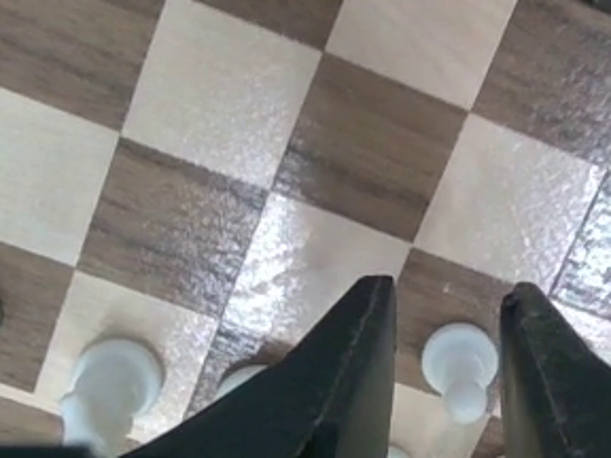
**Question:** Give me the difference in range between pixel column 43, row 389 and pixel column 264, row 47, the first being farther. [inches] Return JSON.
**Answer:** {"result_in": 1.1}

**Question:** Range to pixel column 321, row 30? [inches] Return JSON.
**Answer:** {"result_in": 6.9}

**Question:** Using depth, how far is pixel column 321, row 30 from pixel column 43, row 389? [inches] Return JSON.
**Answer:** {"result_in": 3.7}

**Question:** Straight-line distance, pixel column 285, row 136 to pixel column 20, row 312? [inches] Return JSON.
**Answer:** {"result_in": 2.6}

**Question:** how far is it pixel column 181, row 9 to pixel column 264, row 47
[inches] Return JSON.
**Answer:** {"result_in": 0.7}

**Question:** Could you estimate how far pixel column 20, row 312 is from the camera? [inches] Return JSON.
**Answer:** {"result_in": 7.8}

